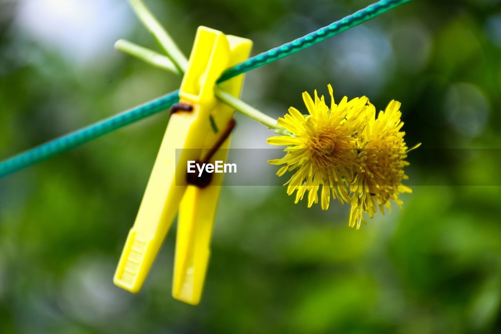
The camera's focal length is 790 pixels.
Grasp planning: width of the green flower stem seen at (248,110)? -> 0.3 cm
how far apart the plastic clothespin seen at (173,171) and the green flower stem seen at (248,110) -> 2.7 cm
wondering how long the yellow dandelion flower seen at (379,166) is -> 3.4 cm
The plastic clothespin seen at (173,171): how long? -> 7.5 cm
